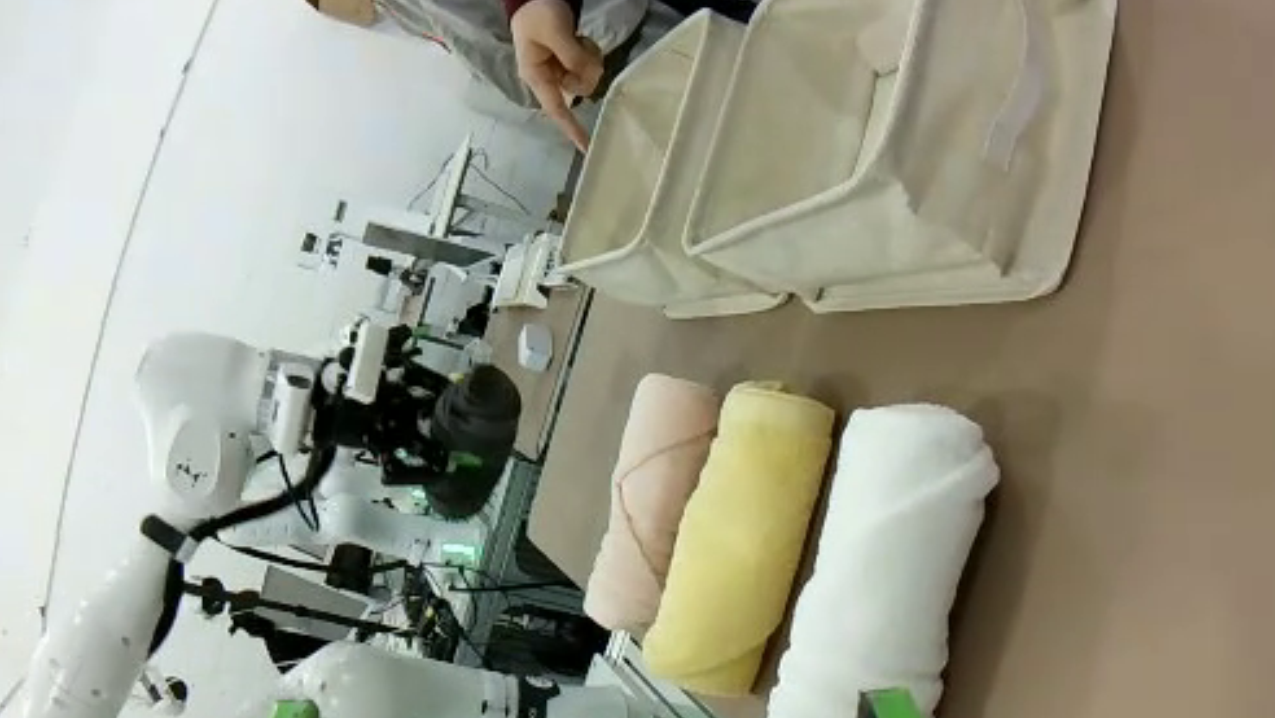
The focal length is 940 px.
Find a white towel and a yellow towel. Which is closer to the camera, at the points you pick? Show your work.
White towel: pixel (916, 470), depth ≈ 44.2 cm
Yellow towel: pixel (750, 509), depth ≈ 61.5 cm
Depths: 44.2 < 61.5
Answer: white towel
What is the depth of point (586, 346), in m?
1.26
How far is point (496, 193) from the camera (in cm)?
464.3
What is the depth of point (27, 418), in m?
4.23
